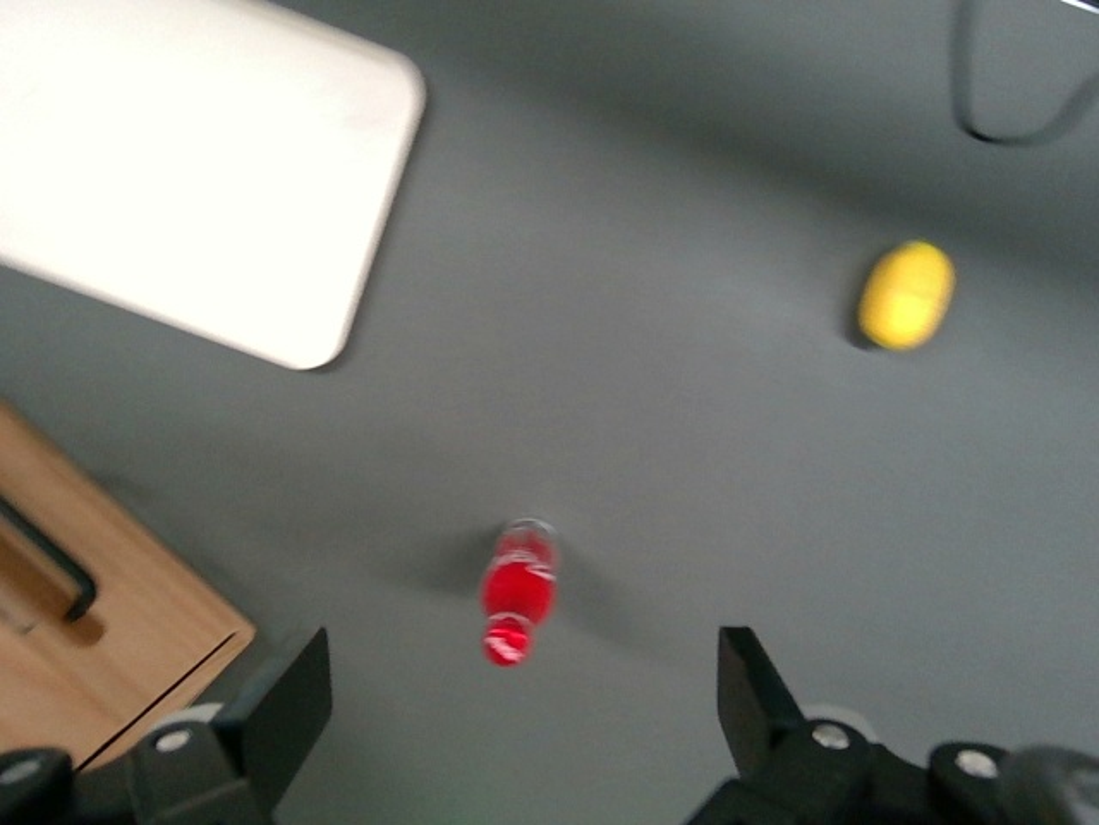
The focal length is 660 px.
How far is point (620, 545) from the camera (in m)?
0.598
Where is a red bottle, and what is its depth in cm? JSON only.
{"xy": [521, 576], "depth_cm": 47.7}
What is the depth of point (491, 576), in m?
0.487
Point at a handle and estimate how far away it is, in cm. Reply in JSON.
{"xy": [86, 585], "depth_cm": 46.7}
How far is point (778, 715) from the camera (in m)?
0.106
